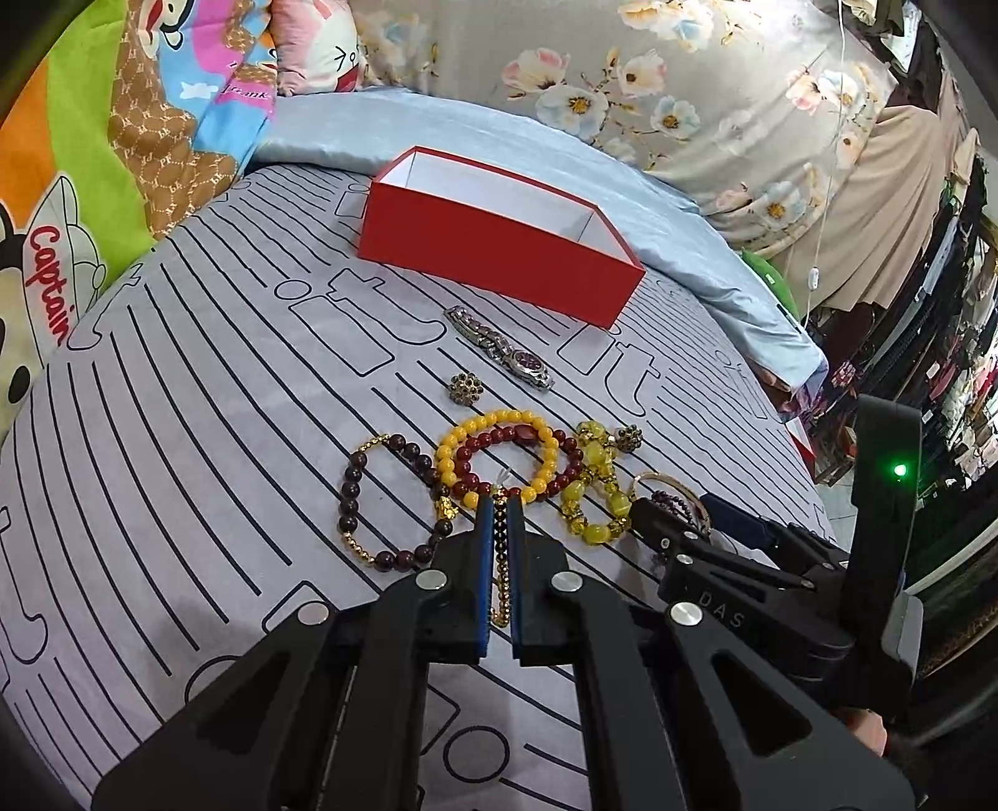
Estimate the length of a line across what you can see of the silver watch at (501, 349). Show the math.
Real size ≈ 8.8 cm
Edges: (446, 313), (553, 384)
Size in the image = √((553 − 446)² + (384 − 313)²) = 128 px
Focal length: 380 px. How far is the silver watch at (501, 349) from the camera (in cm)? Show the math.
Distance from the camera = focal length × real size / size in the image = 380 × 8.8 / 128 = 26.1 cm
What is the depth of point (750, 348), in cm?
58.2
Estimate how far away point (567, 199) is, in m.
0.41
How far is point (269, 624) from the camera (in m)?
0.11
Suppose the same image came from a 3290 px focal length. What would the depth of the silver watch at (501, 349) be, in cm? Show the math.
Distance from the camera = focal length × real size / size in the image = 3290 × 8.8 / 128 = 226.2 cm
